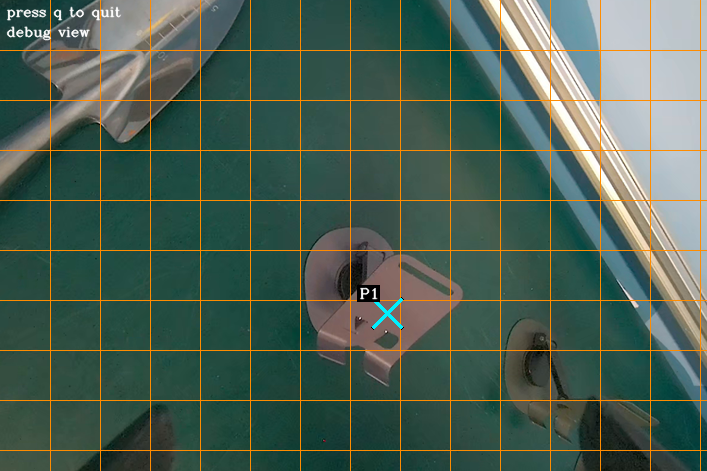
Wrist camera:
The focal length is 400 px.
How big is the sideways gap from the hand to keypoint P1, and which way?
0.4 in right
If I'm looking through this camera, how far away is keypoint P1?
roughly 9.8 in
